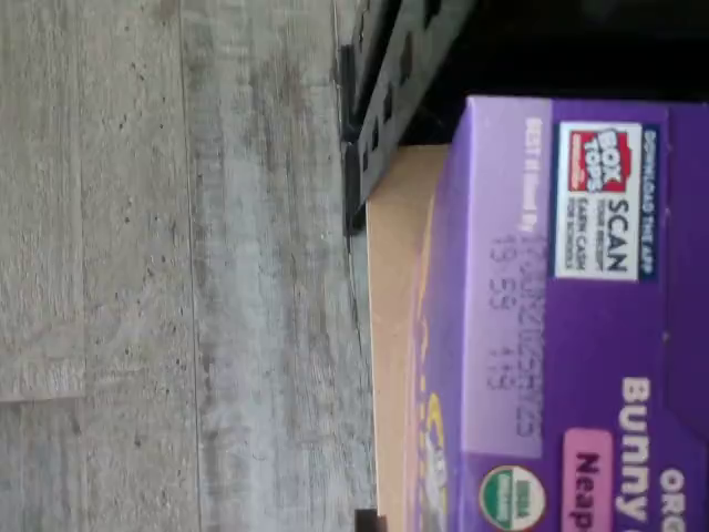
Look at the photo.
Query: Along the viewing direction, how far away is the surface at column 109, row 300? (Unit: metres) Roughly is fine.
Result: 0.36 m
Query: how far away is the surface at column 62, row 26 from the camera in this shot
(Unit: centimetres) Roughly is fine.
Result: 37 cm
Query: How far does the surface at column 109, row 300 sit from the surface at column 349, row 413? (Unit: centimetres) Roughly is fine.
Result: 14 cm
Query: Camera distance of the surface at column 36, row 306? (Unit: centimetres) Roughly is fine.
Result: 36 cm
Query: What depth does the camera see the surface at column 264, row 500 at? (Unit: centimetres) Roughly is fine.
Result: 36 cm
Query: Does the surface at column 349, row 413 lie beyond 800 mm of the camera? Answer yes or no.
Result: no
